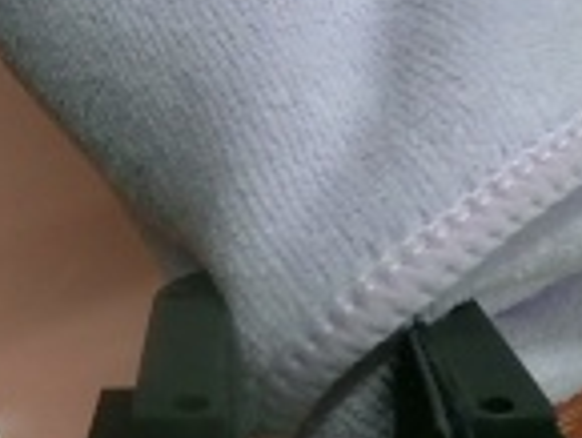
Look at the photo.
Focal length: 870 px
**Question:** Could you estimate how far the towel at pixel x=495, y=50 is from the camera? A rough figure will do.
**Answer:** approx. 12 centimetres

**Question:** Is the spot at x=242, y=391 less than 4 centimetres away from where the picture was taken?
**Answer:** no

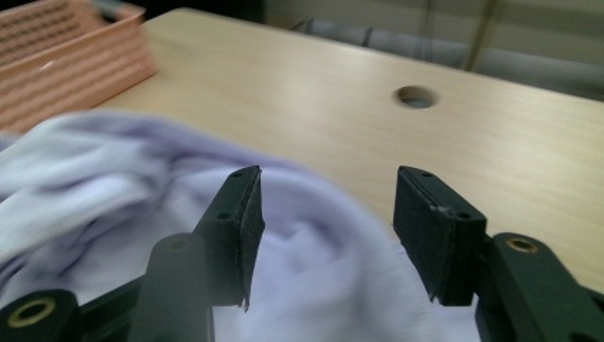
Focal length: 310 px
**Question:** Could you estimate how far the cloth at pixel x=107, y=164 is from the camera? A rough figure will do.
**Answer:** approx. 21 centimetres

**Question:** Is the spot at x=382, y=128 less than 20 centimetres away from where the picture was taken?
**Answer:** no

